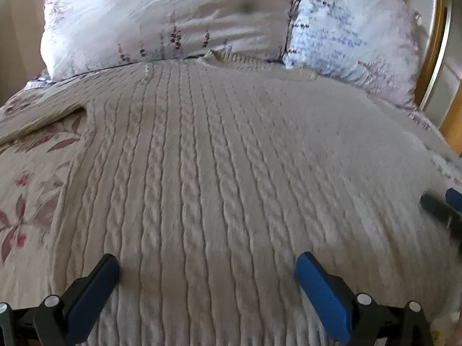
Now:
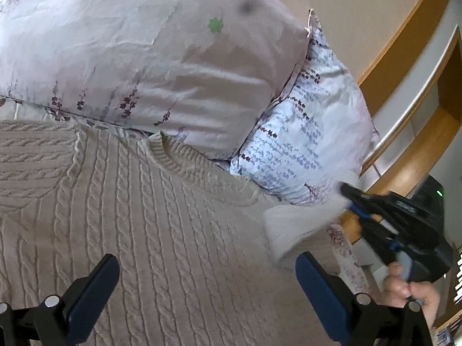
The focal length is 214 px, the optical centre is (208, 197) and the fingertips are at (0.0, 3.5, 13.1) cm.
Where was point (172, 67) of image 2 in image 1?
[192, 3]
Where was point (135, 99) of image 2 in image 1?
[178, 33]
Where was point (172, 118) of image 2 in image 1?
[213, 35]
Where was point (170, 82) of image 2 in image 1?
[196, 13]
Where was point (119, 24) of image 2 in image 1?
out of view
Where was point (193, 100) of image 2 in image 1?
[221, 18]
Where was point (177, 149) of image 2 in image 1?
[229, 58]
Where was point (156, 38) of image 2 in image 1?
out of view
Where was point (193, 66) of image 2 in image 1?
out of view
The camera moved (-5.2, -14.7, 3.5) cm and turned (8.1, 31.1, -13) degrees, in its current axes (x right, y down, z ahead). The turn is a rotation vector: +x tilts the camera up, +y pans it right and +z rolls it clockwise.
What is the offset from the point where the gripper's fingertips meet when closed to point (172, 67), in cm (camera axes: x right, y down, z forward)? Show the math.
Same point in image 1: (192, 3)
Lens distortion: too large to triangulate
Estimated depth ≈ 22.8 cm
Right of the camera ≈ -4.4 cm
Down from the camera ≈ -16.1 cm
Offset = (right, down, depth) - fingertips = (-4.4, -16.1, 22.8) - (0.0, 3.5, 13.1) = (-4.4, -19.6, 9.7) cm
Between the fingers? no
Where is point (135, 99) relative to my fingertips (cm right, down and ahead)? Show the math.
Same point in image 1: (178, 33)
Lens distortion: too large to triangulate
Estimated depth ≈ 24.6 cm
Right of the camera ≈ -9.5 cm
Down from the camera ≈ -12.7 cm
Offset = (right, down, depth) - fingertips = (-9.5, -12.7, 24.6) - (0.0, 3.5, 13.1) = (-9.5, -16.2, 11.5) cm
Between the fingers? no
